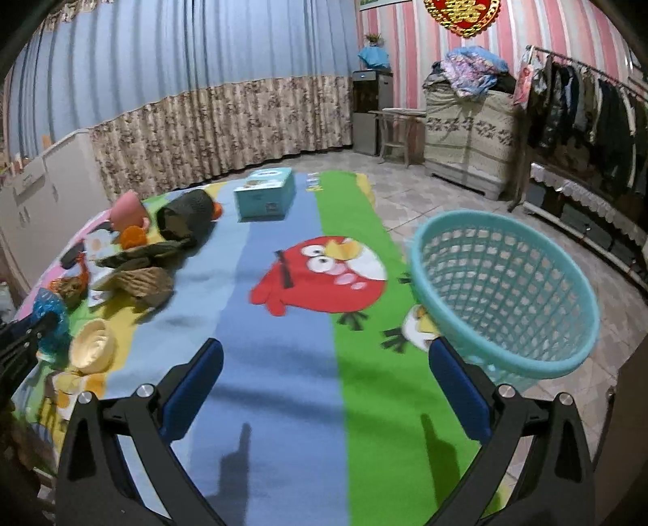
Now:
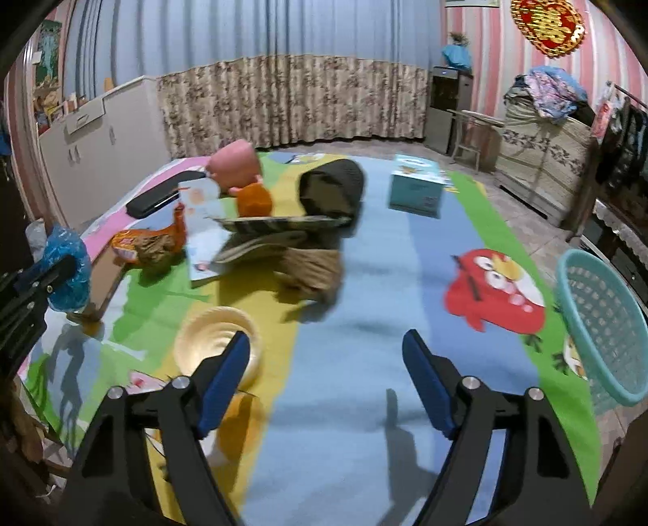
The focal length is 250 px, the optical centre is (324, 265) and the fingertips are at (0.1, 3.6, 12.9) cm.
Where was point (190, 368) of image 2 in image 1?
[81, 363]
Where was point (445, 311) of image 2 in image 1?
[247, 302]
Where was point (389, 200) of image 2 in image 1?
[240, 214]
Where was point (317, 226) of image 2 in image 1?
[152, 252]
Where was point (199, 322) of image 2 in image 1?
[85, 332]
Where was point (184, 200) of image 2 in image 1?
[87, 249]
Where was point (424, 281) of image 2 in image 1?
[239, 278]
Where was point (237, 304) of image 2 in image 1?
[111, 318]
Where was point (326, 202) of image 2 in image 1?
[180, 230]
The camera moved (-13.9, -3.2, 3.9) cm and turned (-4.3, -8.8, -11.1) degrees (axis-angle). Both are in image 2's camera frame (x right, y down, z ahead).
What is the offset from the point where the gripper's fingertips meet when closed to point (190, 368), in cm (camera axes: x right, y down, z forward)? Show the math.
Match in image 1: (81, 363)
Lens distortion: too large to triangulate
Estimated depth: about 13.6 cm
Right of the camera: about -8.7 cm
Down from the camera: about 6.7 cm
Offset = (right, down, depth) - fingertips = (-8.7, 6.7, 13.6) - (0.1, 3.6, 12.9) = (-8.8, 3.1, 0.7) cm
Between the fingers? no
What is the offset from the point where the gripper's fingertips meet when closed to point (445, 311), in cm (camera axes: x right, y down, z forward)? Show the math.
Match in image 1: (247, 302)
Lens distortion: too large to triangulate
Estimated depth: about 18.6 cm
Right of the camera: about 9.9 cm
Down from the camera: about 3.8 cm
Offset = (right, down, depth) - fingertips = (9.9, 3.8, 18.6) - (0.1, 3.6, 12.9) = (9.8, 0.2, 5.7) cm
Between the fingers? no
